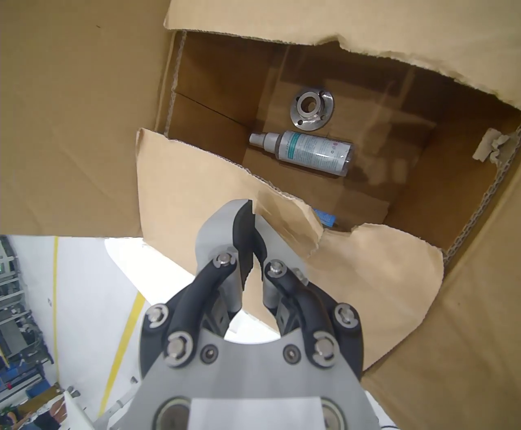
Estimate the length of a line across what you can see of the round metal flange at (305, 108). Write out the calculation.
Physical size ≈ 5.5 cm
Endpoints: (290, 107), (332, 112)
Apparent size = √((332 − 290)² + (112 − 107)²) = 42 px
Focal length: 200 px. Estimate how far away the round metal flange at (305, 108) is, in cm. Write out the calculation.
Depth = focal length × physical size / apparent size = 200 × 5.5 / 42 = 26.2 cm
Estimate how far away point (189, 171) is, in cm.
15.6
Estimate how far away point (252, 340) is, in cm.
37.7
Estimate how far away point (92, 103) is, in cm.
14.5
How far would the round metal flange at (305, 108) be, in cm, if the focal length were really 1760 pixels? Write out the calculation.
Depth = focal length × physical size / apparent size = 1760 × 5.5 / 42 = 230.5 cm
